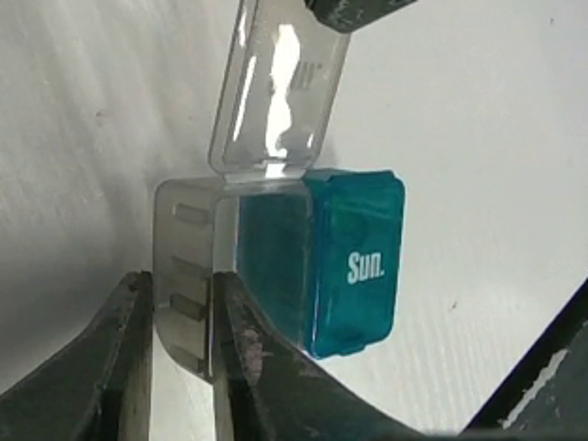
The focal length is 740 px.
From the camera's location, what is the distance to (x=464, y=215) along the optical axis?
23.8 centimetres

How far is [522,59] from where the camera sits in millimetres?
252

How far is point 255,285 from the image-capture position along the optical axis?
5.75 inches

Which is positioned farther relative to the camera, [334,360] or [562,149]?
[562,149]

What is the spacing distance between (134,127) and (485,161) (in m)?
0.135

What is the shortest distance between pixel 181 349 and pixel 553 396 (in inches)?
7.81

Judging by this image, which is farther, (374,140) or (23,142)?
(374,140)

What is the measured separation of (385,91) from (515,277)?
0.100 metres

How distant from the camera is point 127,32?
140 mm

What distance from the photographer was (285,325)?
0.152 m

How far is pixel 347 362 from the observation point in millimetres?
204

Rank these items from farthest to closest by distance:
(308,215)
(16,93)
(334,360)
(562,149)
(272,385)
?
1. (562,149)
2. (334,360)
3. (308,215)
4. (16,93)
5. (272,385)

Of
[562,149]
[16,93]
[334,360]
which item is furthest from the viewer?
[562,149]

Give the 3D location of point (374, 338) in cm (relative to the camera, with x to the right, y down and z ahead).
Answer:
(1.7, 2.6, 17.0)

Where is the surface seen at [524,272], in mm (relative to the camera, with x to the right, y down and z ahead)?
(80, 18, 271)

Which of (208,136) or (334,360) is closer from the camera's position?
(208,136)

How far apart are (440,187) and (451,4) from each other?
5.3 centimetres

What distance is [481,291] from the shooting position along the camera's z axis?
251 mm

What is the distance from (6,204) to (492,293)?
177 millimetres

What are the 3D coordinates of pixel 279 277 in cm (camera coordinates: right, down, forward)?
(-0.3, 1.1, 14.9)

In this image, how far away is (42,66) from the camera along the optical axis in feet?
0.419

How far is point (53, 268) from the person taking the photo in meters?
0.135

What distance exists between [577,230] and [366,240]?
16.4 cm
